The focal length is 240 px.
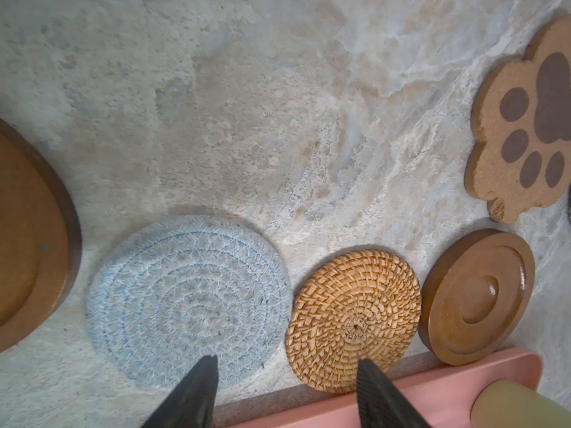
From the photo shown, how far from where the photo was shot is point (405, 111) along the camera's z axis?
0.149 meters

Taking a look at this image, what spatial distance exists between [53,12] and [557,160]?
1.037ft

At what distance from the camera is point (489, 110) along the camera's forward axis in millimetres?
161

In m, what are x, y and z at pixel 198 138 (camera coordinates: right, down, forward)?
(-0.042, -0.034, 0.121)

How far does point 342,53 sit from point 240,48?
0.175ft

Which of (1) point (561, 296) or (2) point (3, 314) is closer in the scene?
(2) point (3, 314)

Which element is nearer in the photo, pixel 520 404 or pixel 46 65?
pixel 46 65

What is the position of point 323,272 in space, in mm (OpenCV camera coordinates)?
(24, 35, 153)

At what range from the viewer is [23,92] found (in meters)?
0.102

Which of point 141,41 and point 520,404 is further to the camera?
point 520,404

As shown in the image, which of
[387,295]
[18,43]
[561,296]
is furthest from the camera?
[561,296]

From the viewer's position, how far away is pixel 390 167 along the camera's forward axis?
6.06 inches

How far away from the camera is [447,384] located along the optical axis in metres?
0.217

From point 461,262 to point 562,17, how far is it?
0.164 meters

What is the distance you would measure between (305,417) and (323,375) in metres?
0.029

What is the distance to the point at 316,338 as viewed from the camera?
163mm

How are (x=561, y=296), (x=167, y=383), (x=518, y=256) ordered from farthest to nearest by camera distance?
1. (x=561, y=296)
2. (x=518, y=256)
3. (x=167, y=383)

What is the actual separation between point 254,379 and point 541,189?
0.257 metres

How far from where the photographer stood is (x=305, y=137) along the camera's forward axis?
5.34 inches

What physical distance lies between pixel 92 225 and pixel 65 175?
0.076 ft

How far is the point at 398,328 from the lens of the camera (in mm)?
182

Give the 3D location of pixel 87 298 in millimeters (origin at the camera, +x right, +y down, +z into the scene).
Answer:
(-99, 40, 123)

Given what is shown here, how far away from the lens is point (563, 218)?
0.699ft
